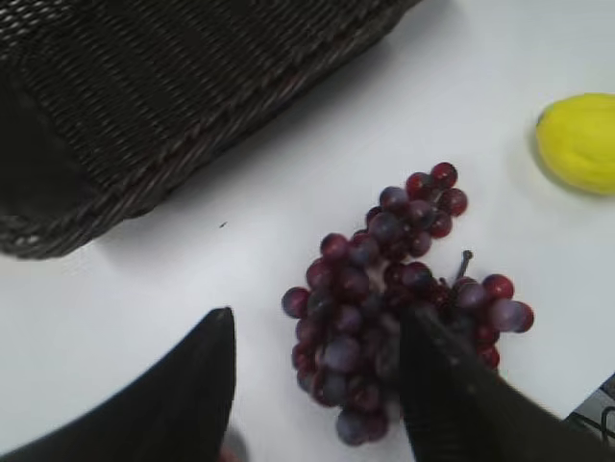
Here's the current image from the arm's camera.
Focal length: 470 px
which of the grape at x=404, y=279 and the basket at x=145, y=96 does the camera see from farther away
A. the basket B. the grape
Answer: A. the basket
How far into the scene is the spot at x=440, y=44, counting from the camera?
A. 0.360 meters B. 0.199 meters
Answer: A. 0.360 meters
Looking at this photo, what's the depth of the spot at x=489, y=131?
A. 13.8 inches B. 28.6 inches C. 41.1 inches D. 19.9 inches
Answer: A. 13.8 inches
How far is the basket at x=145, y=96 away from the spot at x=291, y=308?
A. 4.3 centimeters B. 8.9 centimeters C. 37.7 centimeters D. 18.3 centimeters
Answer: D. 18.3 centimeters
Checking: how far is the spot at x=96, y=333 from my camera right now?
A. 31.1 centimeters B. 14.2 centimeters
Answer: A. 31.1 centimeters
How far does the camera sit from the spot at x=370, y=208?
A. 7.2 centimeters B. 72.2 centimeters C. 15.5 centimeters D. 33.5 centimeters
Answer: D. 33.5 centimeters
